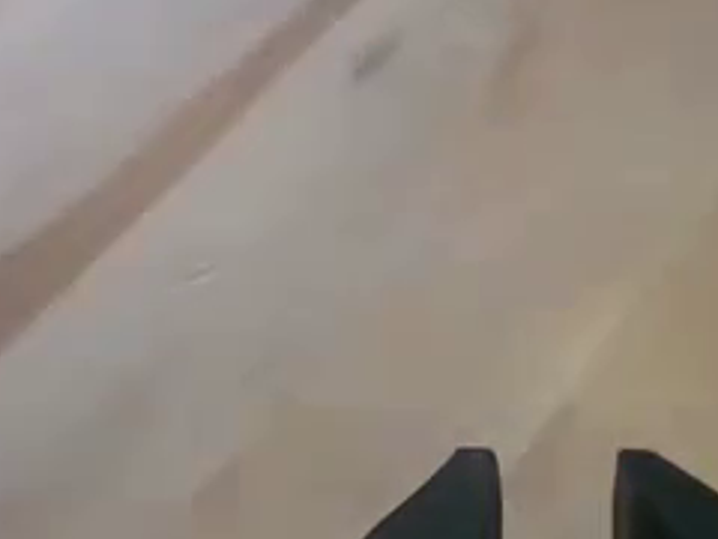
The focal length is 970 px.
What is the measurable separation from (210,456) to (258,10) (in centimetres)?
9.8

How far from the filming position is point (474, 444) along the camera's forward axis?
7.66 inches

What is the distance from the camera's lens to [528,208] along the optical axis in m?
0.211

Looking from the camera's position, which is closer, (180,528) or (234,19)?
(180,528)

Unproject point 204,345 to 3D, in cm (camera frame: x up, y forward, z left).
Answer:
(-1.5, 19.8, 3.0)

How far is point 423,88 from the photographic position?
0.715 ft

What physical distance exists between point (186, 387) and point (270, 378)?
1.6 centimetres

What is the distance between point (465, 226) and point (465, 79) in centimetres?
3.5

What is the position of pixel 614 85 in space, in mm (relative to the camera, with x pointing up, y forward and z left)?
(43, 221, -59)

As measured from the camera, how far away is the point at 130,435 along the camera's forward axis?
19.2 centimetres

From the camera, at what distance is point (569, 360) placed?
0.201m

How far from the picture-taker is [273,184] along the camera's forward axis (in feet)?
0.685

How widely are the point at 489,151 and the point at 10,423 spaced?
112 millimetres

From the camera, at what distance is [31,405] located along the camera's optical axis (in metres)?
0.192

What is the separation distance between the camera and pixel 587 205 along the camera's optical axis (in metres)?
0.212

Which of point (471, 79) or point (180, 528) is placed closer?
point (180, 528)

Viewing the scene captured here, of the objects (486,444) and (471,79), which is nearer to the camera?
(486,444)

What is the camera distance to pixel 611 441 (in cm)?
19.6

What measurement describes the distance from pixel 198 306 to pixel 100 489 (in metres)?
0.040

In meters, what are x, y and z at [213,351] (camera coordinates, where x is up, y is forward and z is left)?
(-0.017, 0.197, 0.028)

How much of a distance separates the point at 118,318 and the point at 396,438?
0.060 meters
